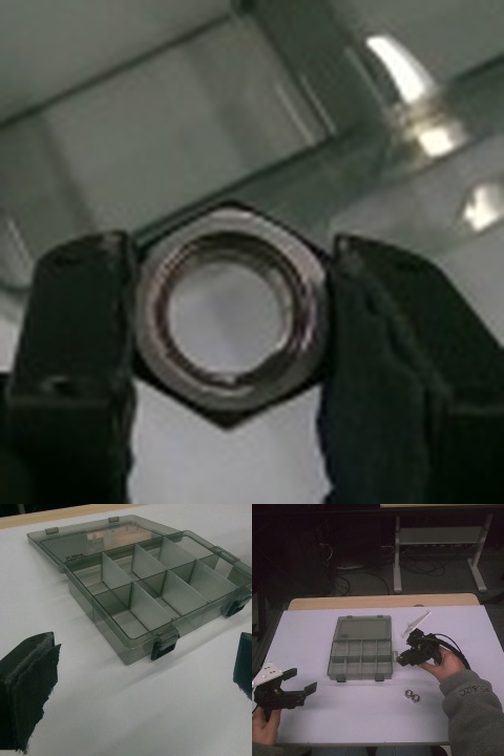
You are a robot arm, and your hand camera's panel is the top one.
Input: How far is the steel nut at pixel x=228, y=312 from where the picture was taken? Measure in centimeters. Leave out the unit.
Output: 18.8
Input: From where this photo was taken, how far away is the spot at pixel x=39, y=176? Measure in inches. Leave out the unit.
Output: 7.6
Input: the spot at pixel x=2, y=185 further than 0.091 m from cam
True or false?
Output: True
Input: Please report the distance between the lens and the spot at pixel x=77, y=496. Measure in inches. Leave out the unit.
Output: 2.8
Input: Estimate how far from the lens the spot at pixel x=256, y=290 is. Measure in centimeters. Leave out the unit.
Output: 18.9
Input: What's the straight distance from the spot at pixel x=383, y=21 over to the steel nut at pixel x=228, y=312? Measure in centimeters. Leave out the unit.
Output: 6.6
